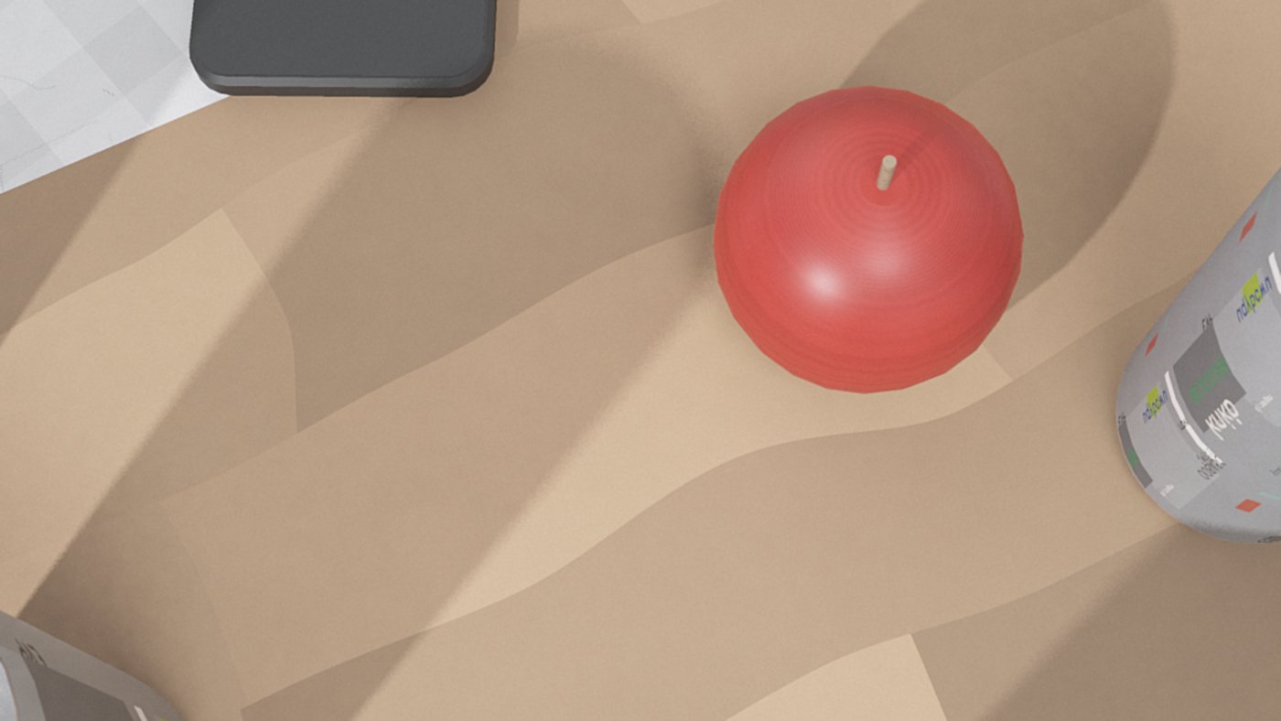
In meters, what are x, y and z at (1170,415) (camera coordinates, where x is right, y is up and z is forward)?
(0.102, -0.011, 0.345)

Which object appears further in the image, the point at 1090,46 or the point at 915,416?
the point at 1090,46

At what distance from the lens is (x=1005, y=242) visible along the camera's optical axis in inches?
13.69

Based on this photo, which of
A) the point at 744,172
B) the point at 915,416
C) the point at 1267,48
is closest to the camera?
the point at 744,172

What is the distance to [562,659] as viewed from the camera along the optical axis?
14.58 inches

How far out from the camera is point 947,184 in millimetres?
341

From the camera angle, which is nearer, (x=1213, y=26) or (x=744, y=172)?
(x=744, y=172)

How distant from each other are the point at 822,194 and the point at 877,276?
0.019m

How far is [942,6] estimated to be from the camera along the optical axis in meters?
0.416

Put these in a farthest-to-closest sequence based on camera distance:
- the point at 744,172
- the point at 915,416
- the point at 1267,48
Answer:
the point at 1267,48
the point at 915,416
the point at 744,172

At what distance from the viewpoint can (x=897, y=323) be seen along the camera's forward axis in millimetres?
342

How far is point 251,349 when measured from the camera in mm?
392

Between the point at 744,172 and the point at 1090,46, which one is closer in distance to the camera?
the point at 744,172

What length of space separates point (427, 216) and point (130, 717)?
0.135 meters

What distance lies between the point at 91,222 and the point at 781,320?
0.527 ft

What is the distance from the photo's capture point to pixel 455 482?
15.05 inches

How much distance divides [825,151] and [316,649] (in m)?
0.146

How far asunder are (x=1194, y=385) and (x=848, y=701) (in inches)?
3.77

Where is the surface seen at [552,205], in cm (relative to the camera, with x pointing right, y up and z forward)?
(-2.0, 3.5, 40.2)

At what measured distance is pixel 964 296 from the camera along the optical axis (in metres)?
0.343

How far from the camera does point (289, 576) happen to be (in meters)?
0.376

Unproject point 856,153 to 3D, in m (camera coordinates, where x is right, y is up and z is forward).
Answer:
(0.041, 0.039, 0.343)

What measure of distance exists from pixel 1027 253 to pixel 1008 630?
0.275 feet
